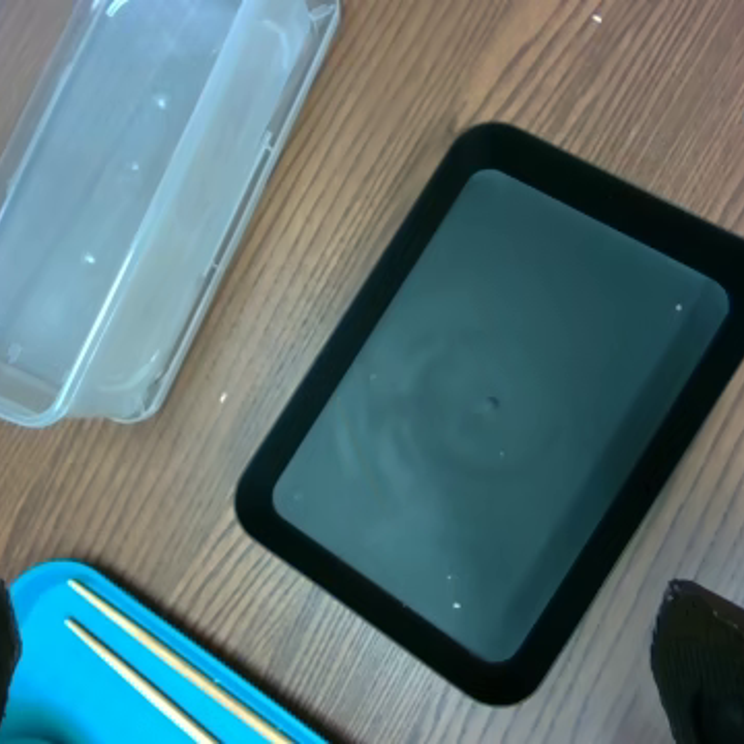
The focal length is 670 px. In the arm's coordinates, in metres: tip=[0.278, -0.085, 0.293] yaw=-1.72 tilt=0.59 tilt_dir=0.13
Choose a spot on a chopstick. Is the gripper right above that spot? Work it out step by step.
Chopstick: pixel (96, 600)
Where the gripper would land: (427, 500)
Error right in the picture: about -0.205 m
Error up in the picture: about -0.065 m
Picture right, in the arm's axes = (cos(yaw), sin(yaw)) = (cos(-1.72), sin(-1.72)) = (-0.149, -0.989)
Picture up, in the arm's axes = (-sin(yaw), cos(yaw)) = (0.989, -0.149)
Move = error right * picture right + error up * picture up = -0.205 * (-0.149, -0.989) + (-0.065) * (0.989, -0.149) = (-0.034, 0.212) m
Goal = tip + move = (0.278, -0.085) + (-0.034, 0.212) = (0.244, 0.127) m
Length of the move = sqrt((-0.034)^2 + 0.212^2) = 0.215 m
Lined up (within 0.02 m)? 0.215 >= 0.02, so no
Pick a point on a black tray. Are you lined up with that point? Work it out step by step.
Black tray: pixel (463, 463)
Where the gripper would land: (427, 500)
Error right in the picture: about 0.021 m
Error up in the picture: about 0.020 m
Picture right, in the arm's axes = (cos(yaw), sin(yaw)) = (cos(-1.72), sin(-1.72)) = (-0.149, -0.989)
Picture up, in the arm's axes = (-sin(yaw), cos(yaw)) = (0.989, -0.149)
Move = error right * picture right + error up * picture up = 0.021 * (-0.149, -0.989) + 0.020 * (0.989, -0.149) = (0.017, -0.024) m
Goal = tip + move = (0.278, -0.085) + (0.017, -0.024) = (0.295, -0.109) m
Length of the move = sqrt(0.017^2 + (-0.024)^2) = 0.029 m
Lined up (within 0.02 m)? 0.029 >= 0.02, so no
